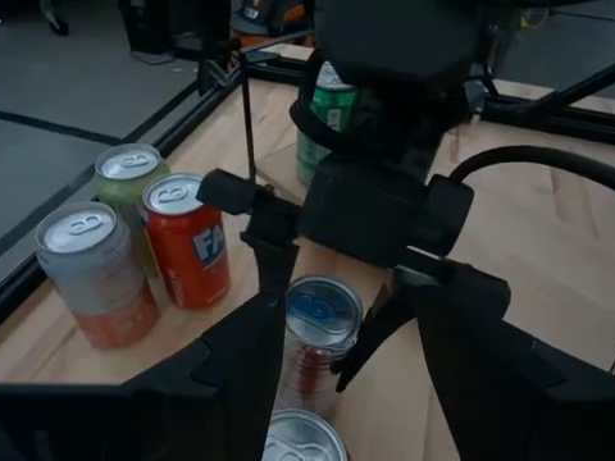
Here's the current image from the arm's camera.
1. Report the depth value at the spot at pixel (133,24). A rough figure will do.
277 cm
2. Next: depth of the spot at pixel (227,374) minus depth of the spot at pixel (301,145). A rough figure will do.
-38 cm
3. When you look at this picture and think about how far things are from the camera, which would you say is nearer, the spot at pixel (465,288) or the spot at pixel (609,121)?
the spot at pixel (465,288)
